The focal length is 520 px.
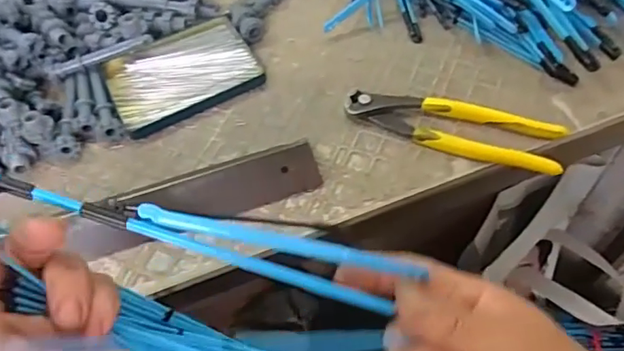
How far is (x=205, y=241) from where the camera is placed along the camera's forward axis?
250mm

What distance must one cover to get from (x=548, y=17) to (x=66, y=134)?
0.41 metres

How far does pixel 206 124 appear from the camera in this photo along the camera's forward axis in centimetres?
44.1

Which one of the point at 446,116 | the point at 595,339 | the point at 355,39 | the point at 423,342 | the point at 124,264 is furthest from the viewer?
the point at 595,339

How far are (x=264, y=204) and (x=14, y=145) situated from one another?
0.21 metres

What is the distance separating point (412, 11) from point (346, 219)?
0.22 meters

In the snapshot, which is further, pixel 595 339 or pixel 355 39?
pixel 595 339

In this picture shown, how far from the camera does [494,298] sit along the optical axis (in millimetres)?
255

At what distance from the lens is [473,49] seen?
1.528 feet

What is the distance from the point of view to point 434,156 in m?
0.40

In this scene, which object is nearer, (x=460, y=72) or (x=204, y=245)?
(x=204, y=245)

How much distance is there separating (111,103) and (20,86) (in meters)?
0.07

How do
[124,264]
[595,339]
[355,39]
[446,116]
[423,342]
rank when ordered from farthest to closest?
1. [595,339]
2. [355,39]
3. [446,116]
4. [124,264]
5. [423,342]

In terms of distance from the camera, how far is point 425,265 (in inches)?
10.49

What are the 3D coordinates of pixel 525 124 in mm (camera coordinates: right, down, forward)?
(165, -40, 401)

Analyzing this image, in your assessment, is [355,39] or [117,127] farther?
[355,39]

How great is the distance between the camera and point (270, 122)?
1.432ft

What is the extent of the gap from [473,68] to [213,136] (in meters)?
0.23

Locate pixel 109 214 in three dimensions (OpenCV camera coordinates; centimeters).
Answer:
(-9.1, 1.8, 23.4)

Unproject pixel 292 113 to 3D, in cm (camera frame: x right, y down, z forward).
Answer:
(-1.6, -5.3, 44.0)

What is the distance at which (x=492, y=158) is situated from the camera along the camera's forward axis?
1.267ft

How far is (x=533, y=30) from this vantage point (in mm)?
437

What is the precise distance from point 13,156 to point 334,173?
25.5 cm
